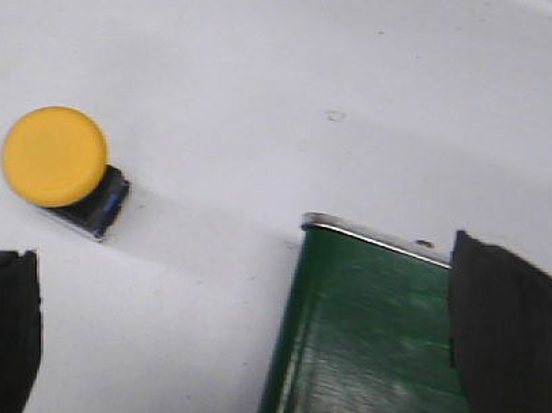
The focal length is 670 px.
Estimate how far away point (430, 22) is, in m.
0.361
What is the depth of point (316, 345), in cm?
23.3
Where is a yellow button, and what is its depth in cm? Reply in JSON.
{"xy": [55, 152], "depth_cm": 24.5}
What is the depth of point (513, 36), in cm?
36.1
